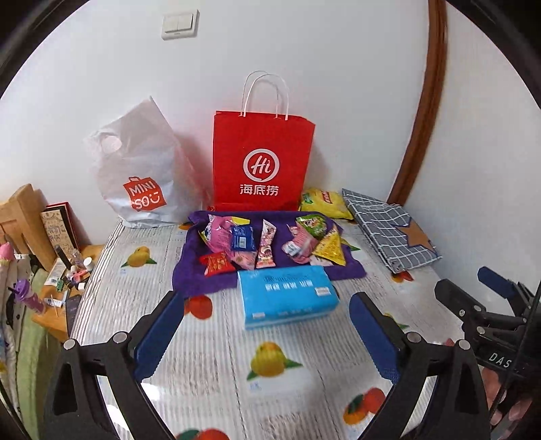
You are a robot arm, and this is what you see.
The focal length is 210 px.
> Would it be a mistake to say the blue tissue pack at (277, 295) is smaller than the blue packet at (241, 234)?
Yes
> Which would more easily pass through a narrow gap, the white plastic bag at (143, 173) or the blue packet at (241, 234)?
The blue packet
